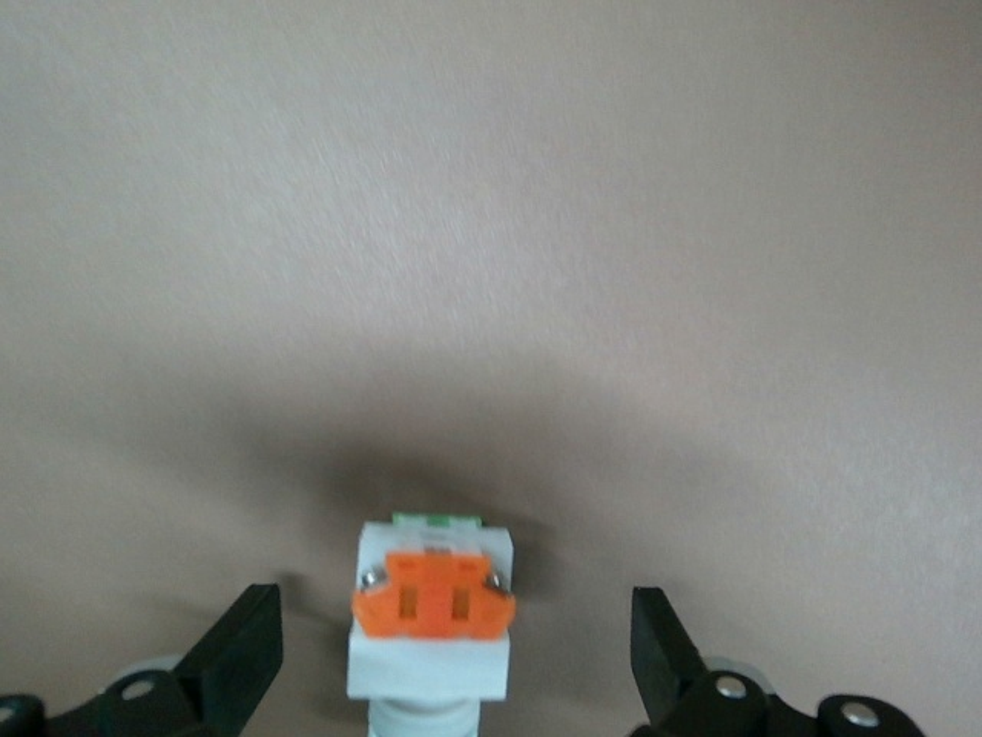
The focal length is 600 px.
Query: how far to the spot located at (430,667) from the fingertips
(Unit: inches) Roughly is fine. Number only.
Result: 1
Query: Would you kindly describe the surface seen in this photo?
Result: It is a plain, smooth beige-brown surface with a slight sheen and some soft shadows.
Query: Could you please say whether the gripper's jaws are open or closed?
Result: The two black jaws are open, with a wide gap between them.
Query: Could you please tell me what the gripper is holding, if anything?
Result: Nothing at the moment.
